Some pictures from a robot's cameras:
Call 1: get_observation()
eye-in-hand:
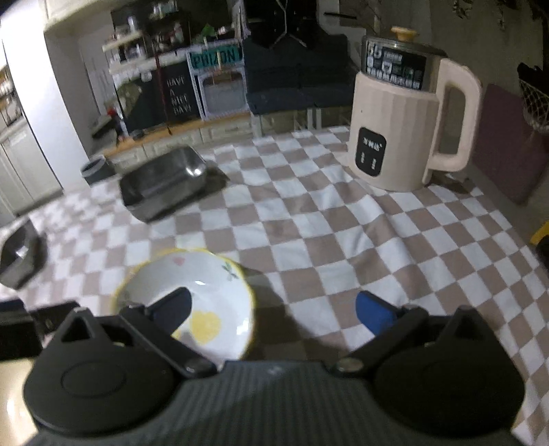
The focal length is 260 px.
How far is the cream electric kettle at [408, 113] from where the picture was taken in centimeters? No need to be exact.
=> Approx. 26 cm
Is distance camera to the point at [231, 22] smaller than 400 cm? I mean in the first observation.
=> Yes
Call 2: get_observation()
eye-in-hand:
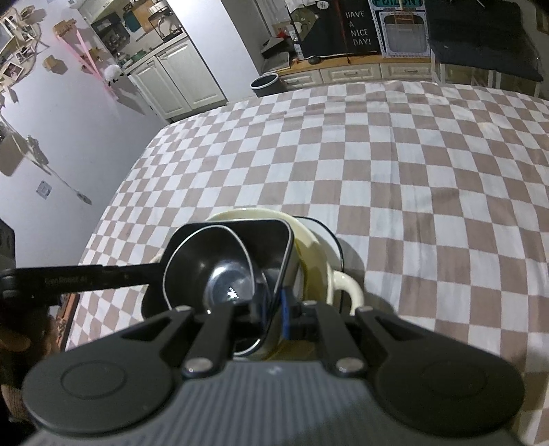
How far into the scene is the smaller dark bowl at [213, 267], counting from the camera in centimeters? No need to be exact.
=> Approx. 22 cm
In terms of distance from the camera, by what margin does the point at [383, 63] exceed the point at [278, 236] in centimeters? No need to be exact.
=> Approx. 129 cm
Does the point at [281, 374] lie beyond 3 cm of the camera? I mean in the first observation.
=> Yes
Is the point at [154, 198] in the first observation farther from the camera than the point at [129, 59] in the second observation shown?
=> No
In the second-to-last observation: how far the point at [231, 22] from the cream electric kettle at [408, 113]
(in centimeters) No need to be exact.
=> Approx. 207 cm
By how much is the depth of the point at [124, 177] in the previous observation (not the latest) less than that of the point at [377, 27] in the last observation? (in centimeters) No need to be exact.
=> 90 cm
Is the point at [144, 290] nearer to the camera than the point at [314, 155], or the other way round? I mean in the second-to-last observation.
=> The point at [144, 290]
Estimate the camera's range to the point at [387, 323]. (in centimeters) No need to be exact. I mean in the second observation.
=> Approx. 8 cm
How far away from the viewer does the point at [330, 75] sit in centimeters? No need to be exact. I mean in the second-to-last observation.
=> Approx. 164 cm
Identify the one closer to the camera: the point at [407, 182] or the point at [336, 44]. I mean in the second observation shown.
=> The point at [407, 182]
